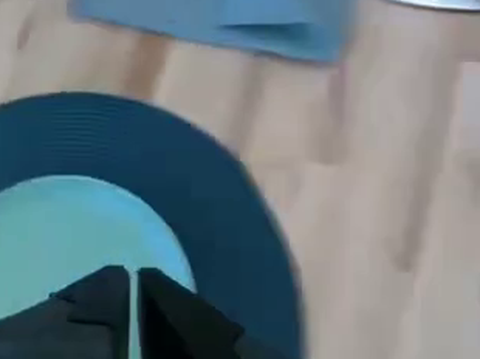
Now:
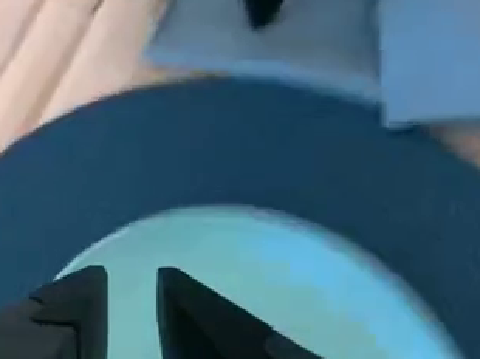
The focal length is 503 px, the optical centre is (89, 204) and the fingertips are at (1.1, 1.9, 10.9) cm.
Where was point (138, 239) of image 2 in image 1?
[11, 200]
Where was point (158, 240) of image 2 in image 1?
[24, 199]
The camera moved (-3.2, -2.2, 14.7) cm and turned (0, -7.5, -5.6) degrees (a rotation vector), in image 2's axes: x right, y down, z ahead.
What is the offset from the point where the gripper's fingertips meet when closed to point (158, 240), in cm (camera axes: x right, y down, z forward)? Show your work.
In image 1: (24, 199)
Lens distortion: small
Corrected for the turn = (24, 199) rotated by (0, 7.5, 5.6) degrees = (91, 196)
Shift in x = 91 - 158 = -67 px
Pixels from centre = 91 - 89 = 2 px
Depth = (focal length * move right - pixels from centre * move ahead) / shift = (503 * (-3.2) - 2 * 14.7) / (-67) = (-1609.6 - 29.4) / (-67) = -1639 / (-67) = 24.5 cm
Right of the camera = (x - centre x) * depth / focal length = (158 - 89) * 24.5 / 503 = 3.4 cm
Down from the camera = (y - centre y) * depth / focal length = (240 - 204) * 24.5 / 503 = 1.8 cm
Offset = (right, down, depth) - fingertips = (3.4, 1.8, 24.5) - (1.1, 1.9, 10.9) = (2.3, -0.1, 13.6) cm
If I closed now, would that point be between the fingertips? no
